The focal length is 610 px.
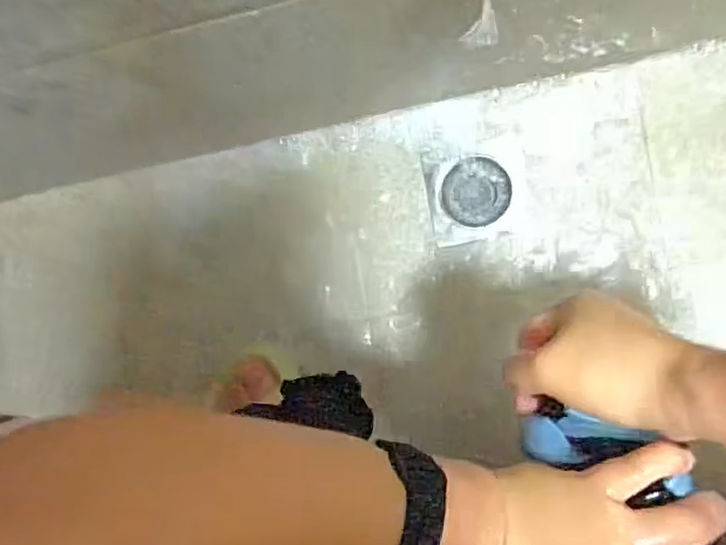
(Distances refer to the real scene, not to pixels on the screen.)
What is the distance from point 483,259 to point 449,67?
0.197m

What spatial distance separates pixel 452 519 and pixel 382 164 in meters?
0.414

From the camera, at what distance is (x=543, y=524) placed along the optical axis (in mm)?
281

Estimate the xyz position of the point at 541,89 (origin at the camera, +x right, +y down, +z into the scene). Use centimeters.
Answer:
(17.8, -18.2, 61.0)

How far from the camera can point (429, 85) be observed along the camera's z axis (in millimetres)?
629

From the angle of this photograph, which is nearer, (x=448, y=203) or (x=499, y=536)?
(x=499, y=536)

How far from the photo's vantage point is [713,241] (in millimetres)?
586

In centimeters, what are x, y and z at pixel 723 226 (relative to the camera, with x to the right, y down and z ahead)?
(34.3, -4.4, 58.5)

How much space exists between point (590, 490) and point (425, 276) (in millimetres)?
364

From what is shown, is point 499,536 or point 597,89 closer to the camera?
point 499,536

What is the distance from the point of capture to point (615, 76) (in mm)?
601

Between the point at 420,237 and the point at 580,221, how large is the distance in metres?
0.159

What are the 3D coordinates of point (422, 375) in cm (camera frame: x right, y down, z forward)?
(6.1, 10.6, 63.4)

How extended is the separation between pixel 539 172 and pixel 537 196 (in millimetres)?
24

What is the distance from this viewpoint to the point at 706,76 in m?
0.587

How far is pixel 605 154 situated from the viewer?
604mm

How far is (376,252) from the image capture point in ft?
2.101

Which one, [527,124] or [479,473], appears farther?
[527,124]

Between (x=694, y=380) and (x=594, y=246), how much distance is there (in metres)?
0.362

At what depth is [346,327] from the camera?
64.2cm

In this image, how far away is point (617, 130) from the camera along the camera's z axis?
601 millimetres
